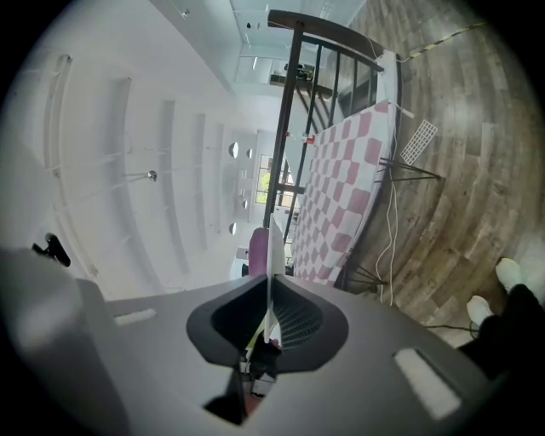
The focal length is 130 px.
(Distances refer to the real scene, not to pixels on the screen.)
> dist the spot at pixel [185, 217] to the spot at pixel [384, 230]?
16.3 feet
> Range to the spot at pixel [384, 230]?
3.2 feet
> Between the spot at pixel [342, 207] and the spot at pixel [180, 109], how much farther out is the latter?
7.0 feet
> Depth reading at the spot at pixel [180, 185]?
11.4 feet
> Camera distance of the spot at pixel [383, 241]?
3.1 feet
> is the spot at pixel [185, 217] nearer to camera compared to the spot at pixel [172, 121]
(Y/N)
N
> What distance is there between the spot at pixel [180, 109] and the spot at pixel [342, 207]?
15.5 feet
